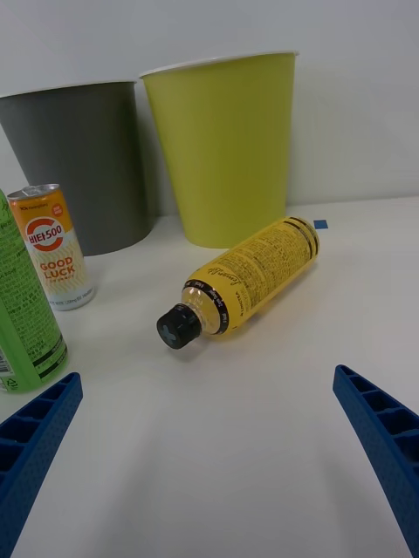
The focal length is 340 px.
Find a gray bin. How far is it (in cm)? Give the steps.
Position in the image: (93, 144)
Opposite edges: (65, 87), (85, 254)
Size in pixels = √((85 - 65)² + (254 - 87)²) = 168 px
Real size ≈ 22.9 cm
Depth = focal length · real size / size in pixels = 340 · 22.9 / 168 = 46.3 cm
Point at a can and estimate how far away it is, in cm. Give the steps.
Position in the image: (44, 220)
Opposite edges: (32, 186), (72, 308)
Size in pixels = √((72 - 32)² + (308 - 186)²) = 128 px
Real size ≈ 13.9 cm
Depth = focal length · real size / size in pixels = 340 · 13.9 / 128 = 36.9 cm
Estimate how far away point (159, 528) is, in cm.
18.0
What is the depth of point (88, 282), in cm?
39.7
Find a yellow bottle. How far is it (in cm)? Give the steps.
Position in the image: (227, 291)
Opposite edges: (217, 258), (258, 308)
Size in pixels = √((258 - 217)² + (308 - 258)²) = 65 px
Real size ≈ 5.8 cm
Depth = focal length · real size / size in pixels = 340 · 5.8 / 65 = 30.3 cm
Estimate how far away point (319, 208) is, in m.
0.59
